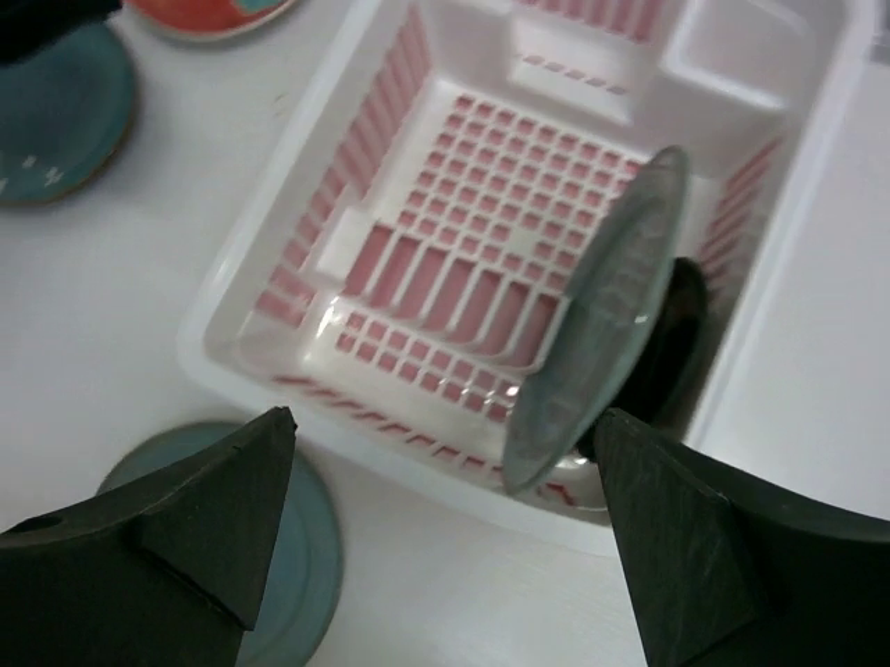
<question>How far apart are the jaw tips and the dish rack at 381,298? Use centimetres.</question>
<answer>30.4 cm away.</answer>
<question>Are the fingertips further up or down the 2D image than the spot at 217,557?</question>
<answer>In the 2D image, the fingertips appear further up.</answer>
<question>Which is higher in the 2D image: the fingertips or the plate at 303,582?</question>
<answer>In the 2D image, the fingertips appear higher than the plate at 303,582.</answer>
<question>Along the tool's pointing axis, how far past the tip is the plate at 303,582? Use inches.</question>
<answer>The plate at 303,582: 2.3 in.</answer>
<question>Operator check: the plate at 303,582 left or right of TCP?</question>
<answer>Easy: left.</answer>
